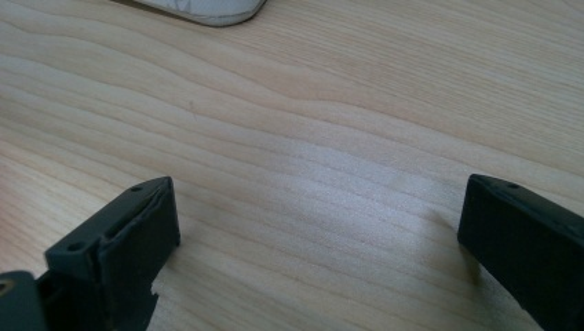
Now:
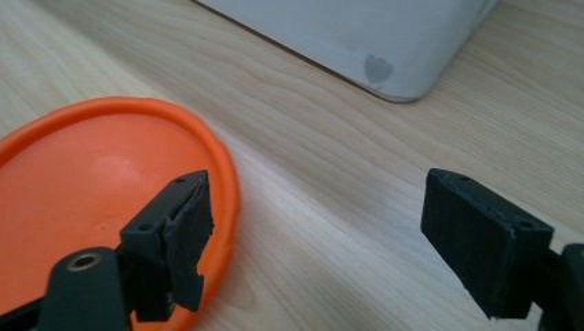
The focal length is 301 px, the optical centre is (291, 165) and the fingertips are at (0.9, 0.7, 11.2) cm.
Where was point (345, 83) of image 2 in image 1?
[153, 14]
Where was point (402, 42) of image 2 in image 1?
out of view
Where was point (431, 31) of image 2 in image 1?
out of view
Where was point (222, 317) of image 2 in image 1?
out of view
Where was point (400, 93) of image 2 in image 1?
[220, 9]
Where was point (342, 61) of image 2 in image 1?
out of view
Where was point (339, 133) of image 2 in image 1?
[143, 80]
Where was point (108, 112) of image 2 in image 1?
out of view
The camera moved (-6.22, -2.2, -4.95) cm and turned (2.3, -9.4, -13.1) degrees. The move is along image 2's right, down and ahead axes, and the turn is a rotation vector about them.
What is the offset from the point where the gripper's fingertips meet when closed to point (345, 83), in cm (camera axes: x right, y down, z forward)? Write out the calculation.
Same point in image 1: (153, 14)
Lens distortion: small
Corrected for the turn = (153, 14) rotated by (-2.3, 9.4, 13.1) degrees = (244, 16)
Parallax in x = 244 - 345 = -101 px
Pixels from centre = 244 - 291 = -47 px
Depth = (focal length * move right - pixels from centre * move ahead) / parallax = (301 * (-6.22) - (-47) * (-4.95)) / (-101) = (-1872.22 - 232.65) / (-101) = -2104.87 / (-101) = 20.8 cm
Right of the camera = (x - centre x) * depth / focal length = (345 - 291) * 20.8 / 301 = 3.7 cm
Down from the camera = (y - centre y) * depth / focal length = (83 - 165) * 20.8 / 301 = -5.7 cm
Offset = (right, down, depth) - fingertips = (3.7, -5.7, 20.8) - (0.9, 0.7, 11.2) = (2.8, -6.4, 9.6) cm
If I closed now, would that point be between the fingertips? no
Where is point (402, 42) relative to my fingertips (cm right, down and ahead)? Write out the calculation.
Same point in image 1: out of view, so can't triangulate
Depth ~ 15.9 cm
Right of the camera = (x - centre x) * depth / focal length = (402 - 291) * 15.9 / 301 = 5.9 cm
Down from the camera = (y - centre y) * depth / focal length = (42 - 165) * 15.9 / 301 = -6.5 cm
Offset = (right, down, depth) - fingertips = (5.9, -6.5, 15.9) - (0.9, 0.7, 11.2) = (5.0, -7.2, 4.7) cm
If I closed now, would that point be between the fingertips? no
